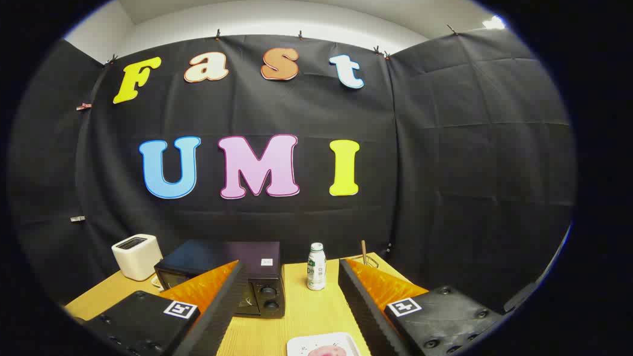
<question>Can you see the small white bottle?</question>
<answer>yes</answer>
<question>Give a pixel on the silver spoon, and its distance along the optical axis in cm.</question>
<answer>not visible</answer>
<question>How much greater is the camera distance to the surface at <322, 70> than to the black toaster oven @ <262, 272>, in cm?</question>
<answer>55.5</answer>
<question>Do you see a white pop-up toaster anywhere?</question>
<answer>yes</answer>
